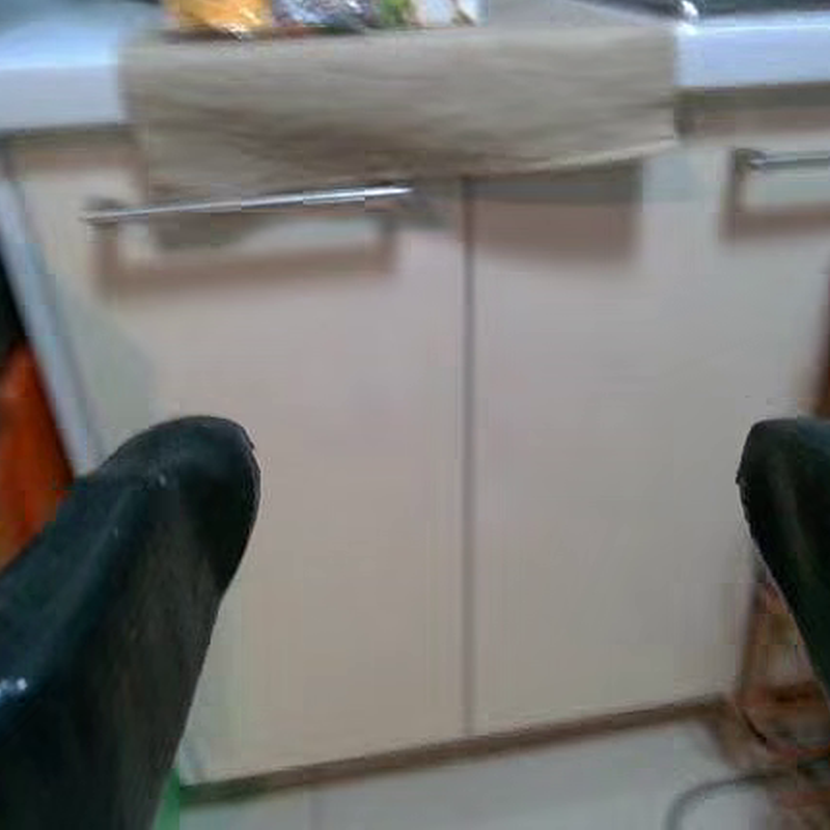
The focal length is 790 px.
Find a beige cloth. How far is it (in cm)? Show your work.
Position in the image: (562, 85)
Endpoints: (131, 113), (675, 63)
Span in pixels = √((675 - 131)² + (113 - 63)²) = 546 px
True span ≈ 33.9 cm
Depth = focal length × true span / span in pixels = 790 × 33.9 / 546 = 49.0 cm
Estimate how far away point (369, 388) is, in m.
0.60
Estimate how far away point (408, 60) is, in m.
0.48
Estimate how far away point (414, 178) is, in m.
0.53
